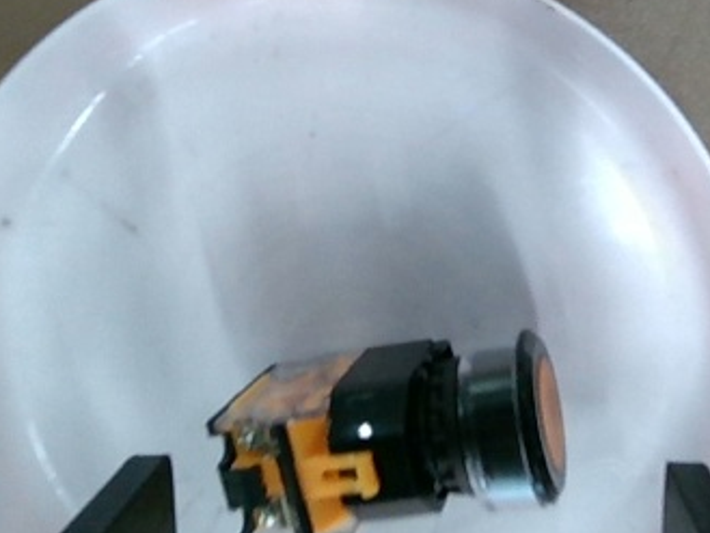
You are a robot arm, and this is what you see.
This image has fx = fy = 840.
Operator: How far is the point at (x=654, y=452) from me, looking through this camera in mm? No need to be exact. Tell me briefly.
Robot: Looks like 192 mm.
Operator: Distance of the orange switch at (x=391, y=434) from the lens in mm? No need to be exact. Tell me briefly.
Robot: The orange switch at (x=391, y=434) sits about 164 mm away.
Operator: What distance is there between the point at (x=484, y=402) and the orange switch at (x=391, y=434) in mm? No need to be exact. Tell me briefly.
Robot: Straight line: 19 mm.
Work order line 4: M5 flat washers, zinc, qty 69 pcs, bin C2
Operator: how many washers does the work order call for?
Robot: 69 pcs
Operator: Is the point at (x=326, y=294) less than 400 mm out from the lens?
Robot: yep
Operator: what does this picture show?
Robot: A black and orange push-button switch with an orange cap lies on its side in a shiny white round dish, with dark gripper tips at the bottom corners.
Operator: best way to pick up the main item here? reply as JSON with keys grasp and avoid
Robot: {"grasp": "close on the sides of the black middle section", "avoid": "pressing the orange cap or squeezing the exposed terminals"}
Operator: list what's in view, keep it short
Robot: push-button switch, white round dish, two dark gripper fingertips
